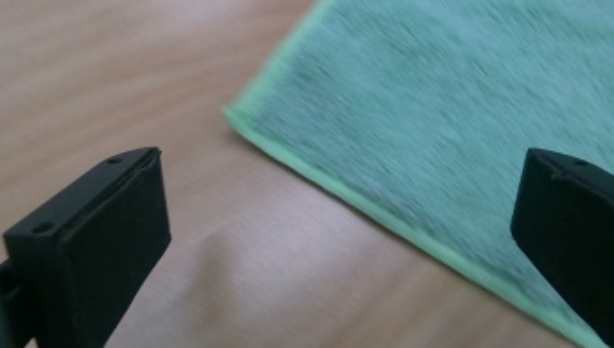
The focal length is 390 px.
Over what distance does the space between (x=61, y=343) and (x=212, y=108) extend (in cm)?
9.5

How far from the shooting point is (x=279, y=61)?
0.502 ft

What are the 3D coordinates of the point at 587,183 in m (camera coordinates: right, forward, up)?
(0.055, 0.075, -0.002)

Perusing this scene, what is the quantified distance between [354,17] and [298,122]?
5.7 cm

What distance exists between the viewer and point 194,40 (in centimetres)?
15.8

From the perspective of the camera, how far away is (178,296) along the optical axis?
0.384 feet

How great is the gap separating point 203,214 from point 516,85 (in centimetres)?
12.5

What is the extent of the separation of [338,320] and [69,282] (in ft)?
0.243

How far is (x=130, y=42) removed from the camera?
6.22 inches

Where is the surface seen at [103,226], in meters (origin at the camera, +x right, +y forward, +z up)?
(-0.037, 0.071, -0.010)

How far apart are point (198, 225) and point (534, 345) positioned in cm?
10.6

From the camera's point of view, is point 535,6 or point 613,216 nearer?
point 613,216

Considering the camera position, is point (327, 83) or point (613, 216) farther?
point (327, 83)

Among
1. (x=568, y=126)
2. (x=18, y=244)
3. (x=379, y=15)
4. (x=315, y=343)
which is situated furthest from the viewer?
(x=379, y=15)

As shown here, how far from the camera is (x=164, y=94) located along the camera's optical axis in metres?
0.147

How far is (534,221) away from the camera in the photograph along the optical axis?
89mm

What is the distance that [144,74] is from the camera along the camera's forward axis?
0.151m

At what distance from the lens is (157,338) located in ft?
0.369

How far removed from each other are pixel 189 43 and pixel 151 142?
0.151ft

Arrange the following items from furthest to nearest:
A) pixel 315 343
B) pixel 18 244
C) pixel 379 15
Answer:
pixel 379 15 → pixel 315 343 → pixel 18 244

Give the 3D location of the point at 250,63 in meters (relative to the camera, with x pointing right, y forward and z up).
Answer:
(-0.022, 0.153, 0.043)

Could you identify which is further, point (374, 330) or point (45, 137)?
point (45, 137)

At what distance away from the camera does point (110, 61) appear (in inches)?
6.07
